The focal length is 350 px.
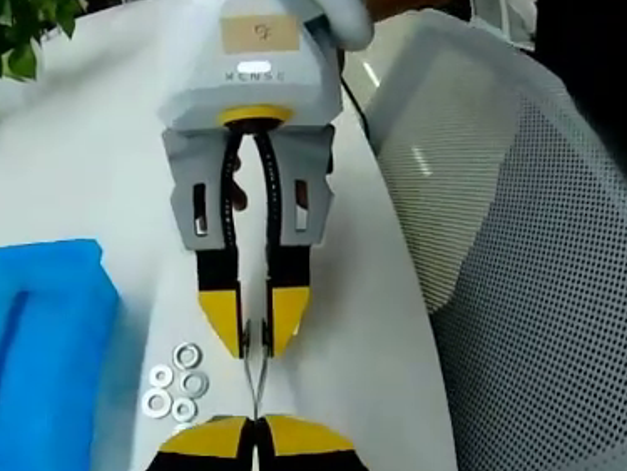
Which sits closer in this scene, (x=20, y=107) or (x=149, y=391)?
(x=149, y=391)

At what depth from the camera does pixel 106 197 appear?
0.308 meters

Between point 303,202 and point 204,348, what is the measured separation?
114 mm

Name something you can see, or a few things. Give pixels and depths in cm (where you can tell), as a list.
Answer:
- container [19, 364]: 18.0 cm
- mesh office chair [562, 306]
- washers [176, 383]: 19.4 cm
- tweezers [256, 386]: 19.7 cm

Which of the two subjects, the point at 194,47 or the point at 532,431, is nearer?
the point at 194,47

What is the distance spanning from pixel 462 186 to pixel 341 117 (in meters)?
0.188

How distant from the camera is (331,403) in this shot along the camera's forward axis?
0.634ft

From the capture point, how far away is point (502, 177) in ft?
0.814

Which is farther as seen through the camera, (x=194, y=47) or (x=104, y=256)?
(x=104, y=256)

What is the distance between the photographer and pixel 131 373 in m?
0.194

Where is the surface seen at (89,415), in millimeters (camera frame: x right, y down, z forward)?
(-133, 110, 163)

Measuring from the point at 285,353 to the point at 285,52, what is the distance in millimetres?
174

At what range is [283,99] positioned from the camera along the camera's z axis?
110 mm

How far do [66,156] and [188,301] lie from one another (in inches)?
11.81

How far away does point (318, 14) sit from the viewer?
4.25 inches

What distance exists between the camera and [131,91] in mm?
485

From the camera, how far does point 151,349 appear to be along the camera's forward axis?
20.7 cm

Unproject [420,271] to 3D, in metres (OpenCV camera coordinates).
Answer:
(0.093, 0.030, 0.296)
